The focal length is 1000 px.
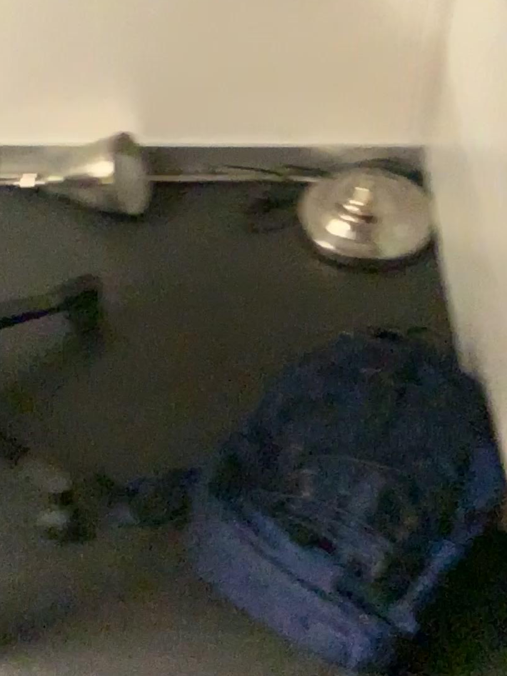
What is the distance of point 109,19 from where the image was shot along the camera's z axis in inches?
67.4

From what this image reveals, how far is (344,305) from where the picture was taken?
176cm

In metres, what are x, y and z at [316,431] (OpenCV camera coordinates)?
(0.09, 0.13, 1.41)

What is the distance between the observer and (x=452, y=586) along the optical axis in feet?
4.25

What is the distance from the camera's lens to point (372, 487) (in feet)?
4.39

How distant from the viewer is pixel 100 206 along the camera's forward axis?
6.21ft

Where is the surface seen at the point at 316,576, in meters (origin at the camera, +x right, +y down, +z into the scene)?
(0.08, 0.29, 1.26)

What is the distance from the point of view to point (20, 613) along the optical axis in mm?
1382

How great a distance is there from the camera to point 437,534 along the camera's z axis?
4.32 feet

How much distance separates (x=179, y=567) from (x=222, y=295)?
519mm

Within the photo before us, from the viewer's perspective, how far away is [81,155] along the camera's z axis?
1907 mm

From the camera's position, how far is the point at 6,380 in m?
1.64

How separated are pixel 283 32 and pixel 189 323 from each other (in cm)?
54

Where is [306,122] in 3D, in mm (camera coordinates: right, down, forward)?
(101, -411, 1879)
